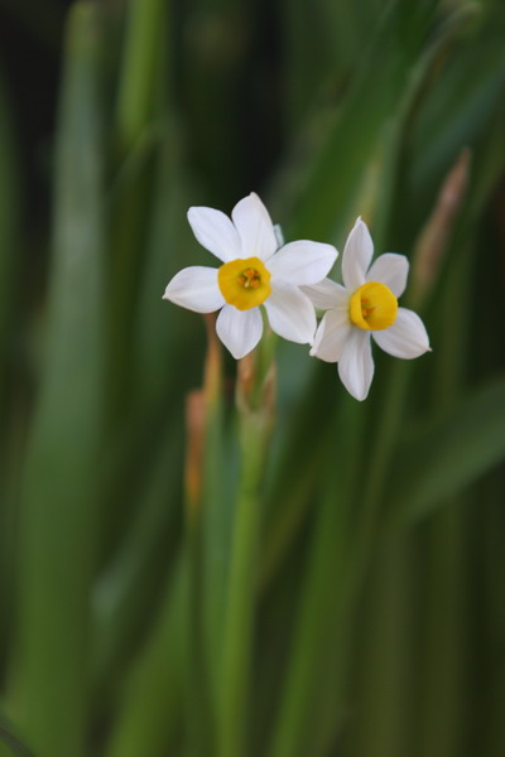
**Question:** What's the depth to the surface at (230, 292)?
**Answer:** about 25.4cm

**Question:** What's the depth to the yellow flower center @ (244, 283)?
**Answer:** about 25.8cm

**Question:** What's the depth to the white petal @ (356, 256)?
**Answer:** about 25.7cm

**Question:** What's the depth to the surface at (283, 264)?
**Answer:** about 25.6cm

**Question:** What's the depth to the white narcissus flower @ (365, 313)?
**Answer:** about 26.1cm

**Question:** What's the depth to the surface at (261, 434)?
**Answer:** about 31.4cm

